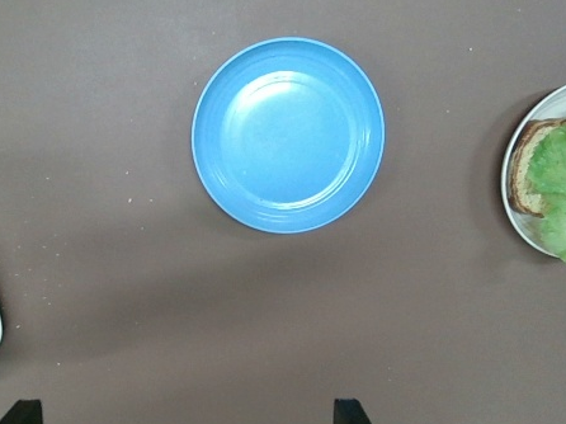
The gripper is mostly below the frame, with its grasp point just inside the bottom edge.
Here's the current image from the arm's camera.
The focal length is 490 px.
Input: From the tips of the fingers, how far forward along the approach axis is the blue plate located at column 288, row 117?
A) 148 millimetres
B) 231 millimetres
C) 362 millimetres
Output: C) 362 millimetres
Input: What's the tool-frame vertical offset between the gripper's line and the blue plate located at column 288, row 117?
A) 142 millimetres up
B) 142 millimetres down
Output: A) 142 millimetres up
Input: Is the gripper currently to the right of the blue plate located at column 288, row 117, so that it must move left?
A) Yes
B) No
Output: B) No
